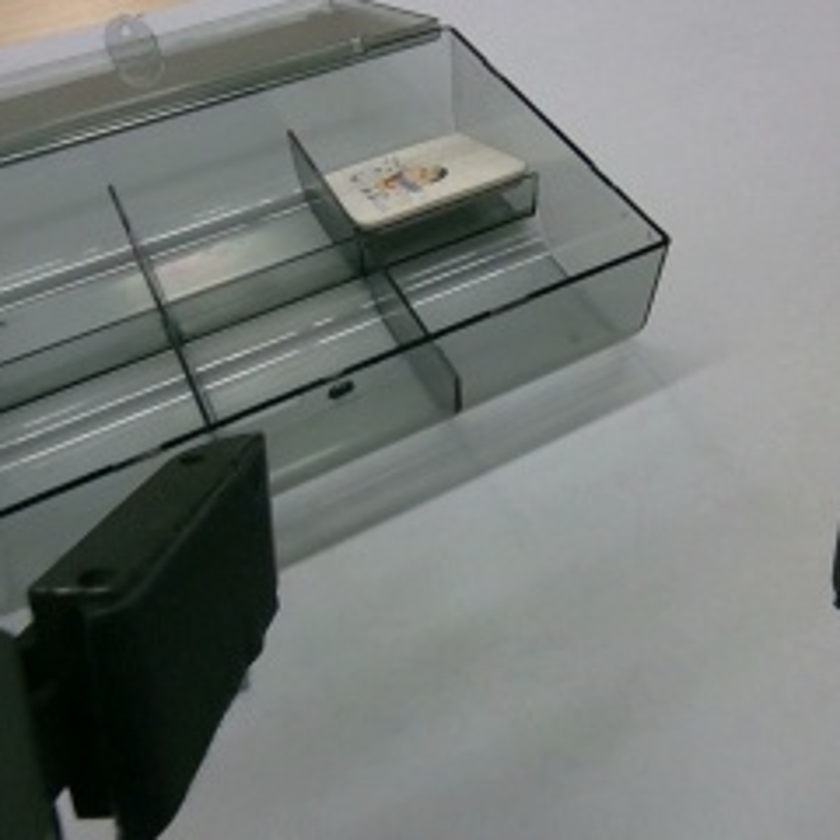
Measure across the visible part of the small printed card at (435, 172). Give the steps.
Physical size ≈ 5.6 cm
Opposite edges: (345, 203), (502, 151)
Apparent size = sqrt((502 - 345)^2 + (203 - 151)^2) = 165 px
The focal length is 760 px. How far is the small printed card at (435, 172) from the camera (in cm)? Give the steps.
Depth = focal length * physical size / apparent size = 760 * 5.6 / 165 = 25.8 cm
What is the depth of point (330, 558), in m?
0.19
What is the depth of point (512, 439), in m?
0.22
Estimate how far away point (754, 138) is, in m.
0.30
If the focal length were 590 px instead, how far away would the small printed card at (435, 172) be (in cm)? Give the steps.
Depth = focal length * physical size / apparent size = 590 * 5.6 / 165 = 20.0 cm
